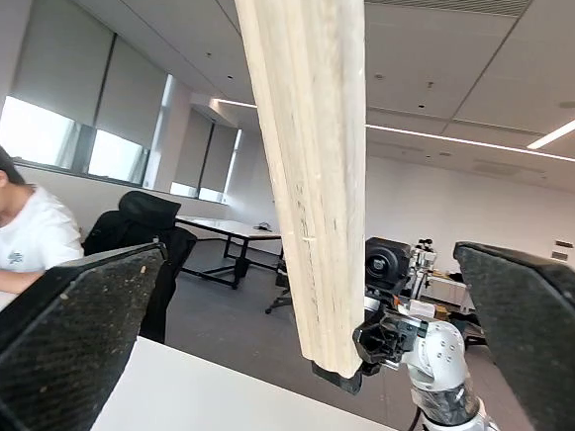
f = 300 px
Question: I need the actual distance from pixel (156, 252) to pixel (314, 96), not the on-screen one. (in cm) Number only.
Answer: 9.1

Question: Work out how far pixel (469, 284) is from pixel (282, 34). (in cm) Number only.
Answer: 10.0

Question: Pixel (234, 373) closer than 200 centimetres to the lens? Write 1 for yes and 0 for no.
Answer: 1

Question: Distance of pixel (446, 354) relative to pixel (234, 373) in cm? Number only.
Answer: 53.7

Question: Which of the two, pixel (446, 354) or pixel (469, 284), is further from the camera?
Answer: pixel (446, 354)

Question: Estimate how far from the lens pixel (282, 34) is. (in cm) Number only.
Answer: 10.4

Question: Need depth of pixel (156, 252) from the camera. (in cm) Number only.
Answer: 9.0

Question: Find the depth of pixel (59, 278). (in cm) Number only.
Answer: 6.0

